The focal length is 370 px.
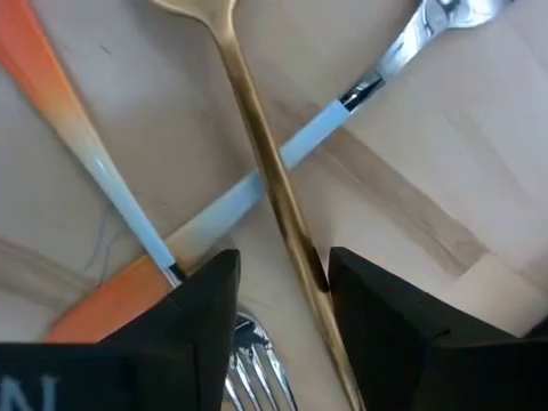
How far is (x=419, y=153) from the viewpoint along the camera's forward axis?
10.2 centimetres

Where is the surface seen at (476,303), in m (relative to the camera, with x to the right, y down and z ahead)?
(0.068, 0.033, 0.128)

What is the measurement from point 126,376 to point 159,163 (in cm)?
6.0

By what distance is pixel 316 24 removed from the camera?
0.269 ft

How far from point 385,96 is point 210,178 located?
0.047 m

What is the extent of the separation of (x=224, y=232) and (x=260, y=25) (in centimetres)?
5.1

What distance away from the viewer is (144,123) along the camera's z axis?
82 millimetres

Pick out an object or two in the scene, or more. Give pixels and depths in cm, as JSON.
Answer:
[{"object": "fork tines", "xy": [257, 364], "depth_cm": 12.4}, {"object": "gold handle", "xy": [264, 148], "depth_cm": 8.8}, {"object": "orange-and-blue handle", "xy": [75, 126], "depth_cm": 7.9}]

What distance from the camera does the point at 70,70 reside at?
7.5cm

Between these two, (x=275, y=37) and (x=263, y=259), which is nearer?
(x=275, y=37)

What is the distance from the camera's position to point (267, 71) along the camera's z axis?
0.270 ft

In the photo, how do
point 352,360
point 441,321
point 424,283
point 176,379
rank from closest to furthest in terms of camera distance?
point 176,379
point 441,321
point 352,360
point 424,283

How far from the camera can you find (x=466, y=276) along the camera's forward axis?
124mm

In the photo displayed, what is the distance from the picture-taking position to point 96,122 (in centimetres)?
8.0

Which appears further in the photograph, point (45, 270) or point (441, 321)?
point (45, 270)

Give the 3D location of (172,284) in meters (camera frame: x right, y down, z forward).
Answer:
(-0.028, 0.022, 0.103)

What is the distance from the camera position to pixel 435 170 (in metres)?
0.105

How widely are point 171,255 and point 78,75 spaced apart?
0.048m
